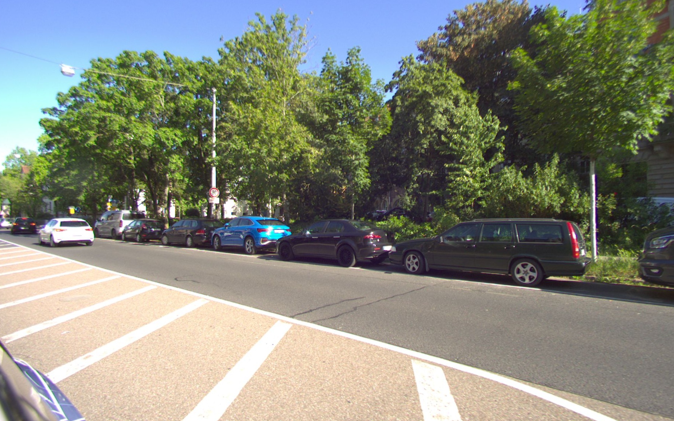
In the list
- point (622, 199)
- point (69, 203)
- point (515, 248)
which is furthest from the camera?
point (69, 203)

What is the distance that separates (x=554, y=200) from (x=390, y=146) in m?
9.34

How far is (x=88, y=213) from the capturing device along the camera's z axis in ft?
193

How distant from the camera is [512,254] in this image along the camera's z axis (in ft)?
25.8

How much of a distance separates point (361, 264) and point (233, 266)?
15.8ft

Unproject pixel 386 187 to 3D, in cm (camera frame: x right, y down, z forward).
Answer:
(317, -141, 2313)

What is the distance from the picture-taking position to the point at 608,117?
9.16 meters

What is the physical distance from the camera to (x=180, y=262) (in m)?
13.8

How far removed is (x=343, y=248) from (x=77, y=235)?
14.5 m

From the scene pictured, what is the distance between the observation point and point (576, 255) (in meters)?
7.29

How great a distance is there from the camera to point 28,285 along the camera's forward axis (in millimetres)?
8670

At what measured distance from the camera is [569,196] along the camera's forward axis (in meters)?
13.5

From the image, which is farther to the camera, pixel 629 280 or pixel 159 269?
pixel 159 269

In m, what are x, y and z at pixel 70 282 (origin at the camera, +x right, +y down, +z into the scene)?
(-6.64, 1.75, 9.02)

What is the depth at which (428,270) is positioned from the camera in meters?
9.19

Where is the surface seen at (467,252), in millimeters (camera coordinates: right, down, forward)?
(3070, 954, 8588)

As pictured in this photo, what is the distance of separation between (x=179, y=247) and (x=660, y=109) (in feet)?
62.1

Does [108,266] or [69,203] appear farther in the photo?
[69,203]

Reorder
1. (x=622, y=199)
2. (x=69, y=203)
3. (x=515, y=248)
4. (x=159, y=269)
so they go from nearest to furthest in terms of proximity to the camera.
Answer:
1. (x=515, y=248)
2. (x=159, y=269)
3. (x=622, y=199)
4. (x=69, y=203)

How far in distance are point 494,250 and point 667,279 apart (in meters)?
2.90

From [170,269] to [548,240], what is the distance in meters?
10.8

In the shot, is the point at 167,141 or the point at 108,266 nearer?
the point at 108,266

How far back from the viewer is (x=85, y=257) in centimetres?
1530
